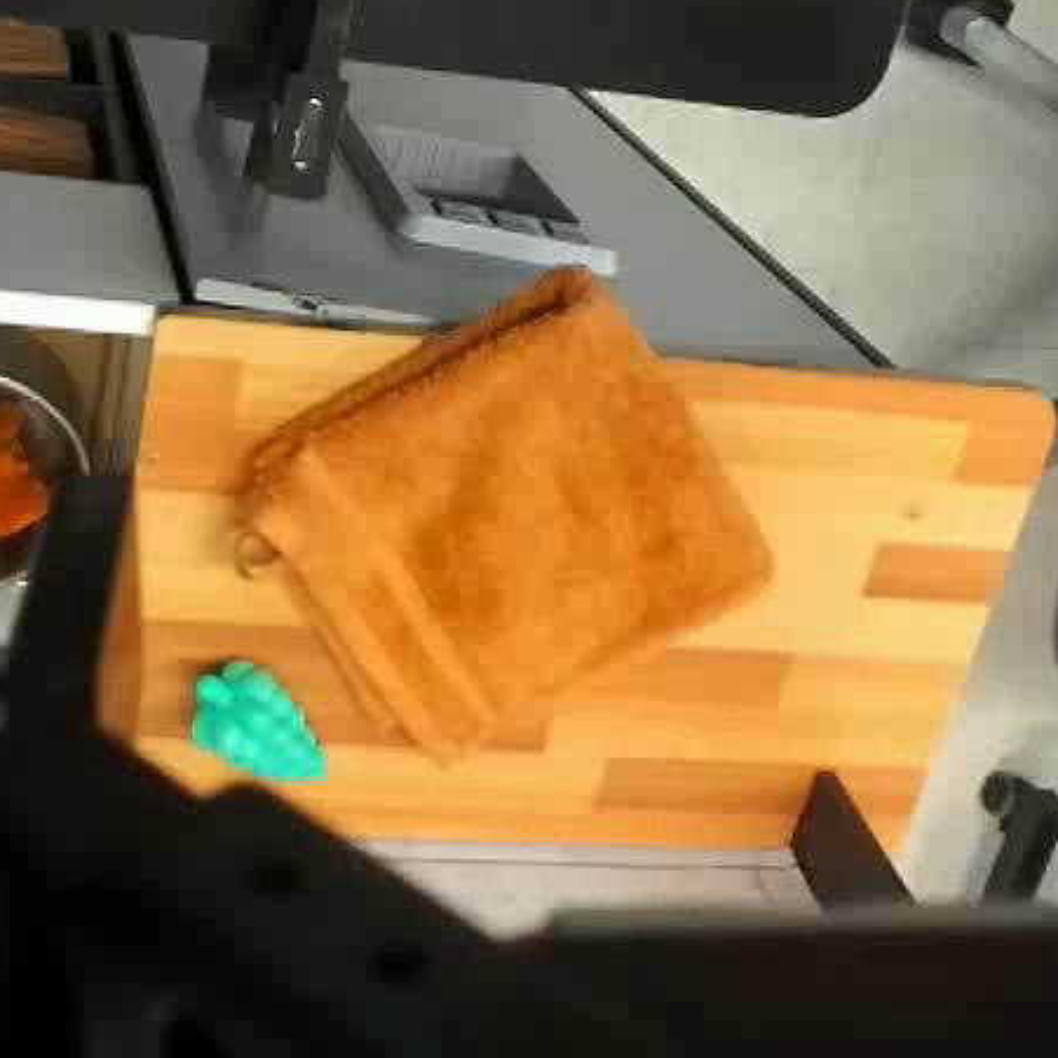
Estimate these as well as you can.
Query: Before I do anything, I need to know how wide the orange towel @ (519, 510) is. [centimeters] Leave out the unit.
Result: 17.8
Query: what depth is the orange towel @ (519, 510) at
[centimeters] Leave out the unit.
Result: 69.1
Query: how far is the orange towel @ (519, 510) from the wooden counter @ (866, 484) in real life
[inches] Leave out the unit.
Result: 6.3
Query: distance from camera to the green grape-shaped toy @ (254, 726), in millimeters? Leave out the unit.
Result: 701
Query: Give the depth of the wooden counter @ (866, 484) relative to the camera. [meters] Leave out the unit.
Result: 0.736
